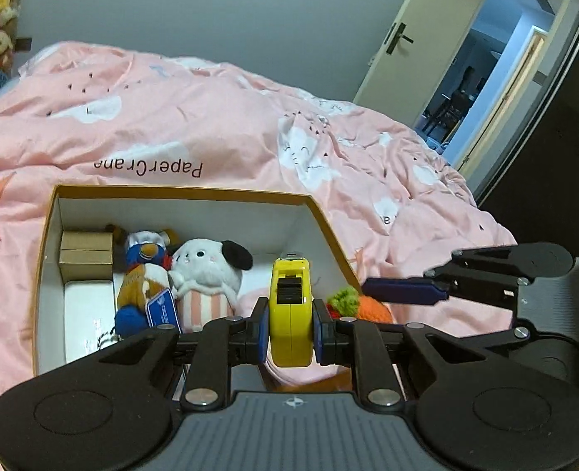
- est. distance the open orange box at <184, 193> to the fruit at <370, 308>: 21.8 centimetres
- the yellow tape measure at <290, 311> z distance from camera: 13.2 centimetres
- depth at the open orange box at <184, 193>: 30.7 centimetres
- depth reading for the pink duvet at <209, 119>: 48.5 centimetres
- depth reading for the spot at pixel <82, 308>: 25.0 centimetres
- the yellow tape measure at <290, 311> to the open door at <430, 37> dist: 242.4 centimetres
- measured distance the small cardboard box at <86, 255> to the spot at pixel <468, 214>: 70.6 centimetres
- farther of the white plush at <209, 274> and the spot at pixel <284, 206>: the spot at pixel <284, 206>
